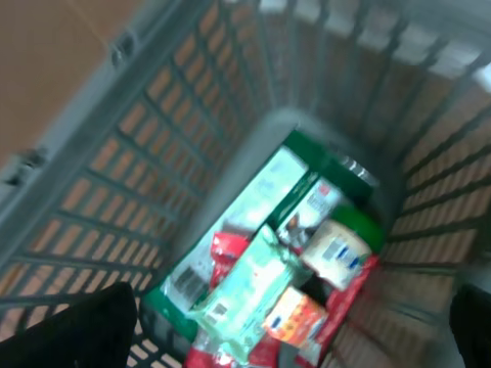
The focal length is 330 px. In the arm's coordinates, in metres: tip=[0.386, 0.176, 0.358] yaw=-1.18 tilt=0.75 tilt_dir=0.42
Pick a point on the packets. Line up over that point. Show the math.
Packets: at (258, 271)
Where the gripper would land: (296, 289)
Error right in the image ≈ -0.043 m
Error up in the image ≈ 0.020 m
Image right, in the arm's axes = (cos(yaw), sin(yaw)) = (cos(-1.18), sin(-1.18)) = (0.381, -0.925)
Image up, in the arm's axes = (-sin(yaw), cos(yaw)) = (0.925, 0.381)
Move = error right × image right + error up × image up = -0.043 × (0.381, -0.925) + 0.020 × (0.925, 0.381) = (0.002, 0.047) m
Goal = tip + move = (0.386, 0.176) + (0.002, 0.047) = (0.388, 0.223) m
Distance to move = √(0.002² + 0.047²) = 0.047 m
Lined up before the move (within 0.02 m)? 0.047 ≥ 0.02, so no
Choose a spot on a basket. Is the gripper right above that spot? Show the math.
Basket: at (95, 194)
Where the gripper would land: (296, 289)
Error right in the image ≈ -0.162 m
Error up in the image ≈ 0.072 m
Image right, in the arm's axes = (cos(yaw), sin(yaw)) = (cos(-1.18), sin(-1.18)) = (0.381, -0.925)
Image up, in the arm's axes = (-sin(yaw), cos(yaw)) = (0.925, 0.381)
Move = error right × image right + error up × image up = -0.162 × (0.381, -0.925) + 0.072 × (0.925, 0.381) = (0.005, 0.177) m
Goal = tip + move = (0.386, 0.176) + (0.005, 0.177) = (0.391, 0.353) m
Distance to move = √(0.005² + 0.177²) = 0.177 m
Lined up (within 0.02 m)? 0.177 ≥ 0.02, so no
